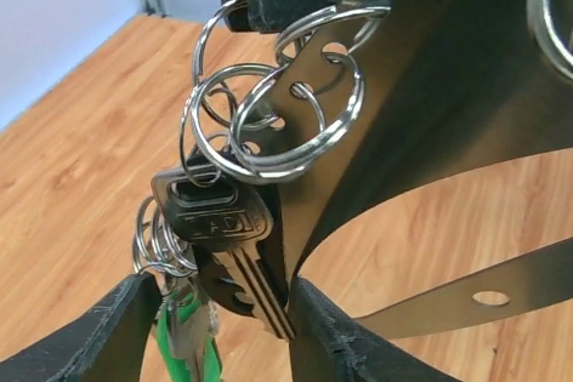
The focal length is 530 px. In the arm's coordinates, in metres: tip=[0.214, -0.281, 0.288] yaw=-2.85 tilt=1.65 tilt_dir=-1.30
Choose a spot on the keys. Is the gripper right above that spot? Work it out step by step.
Keys: at (221, 226)
Going straight down, the gripper lands at: (215, 288)
Offset right in the picture ≈ 0.006 m
Offset up in the picture ≈ -0.003 m
Picture right, in the arm's axes = (cos(yaw), sin(yaw)) = (cos(-2.85), sin(-2.85)) = (-0.958, -0.287)
Picture up, in the arm's axes = (-sin(yaw), cos(yaw)) = (0.287, -0.958)
Move = offset right · picture right + offset up · picture up = 0.006 · (-0.958, -0.287) + (-0.003) · (0.287, -0.958) = (-0.007, 0.001) m
Target = tip + move = (0.214, -0.281) + (-0.007, 0.001) = (0.207, -0.280) m
Distance to move = √((-0.007)² + 0.001²) = 0.007 m
Lined up (within 0.02 m)? 0.007 < 0.02, so yes
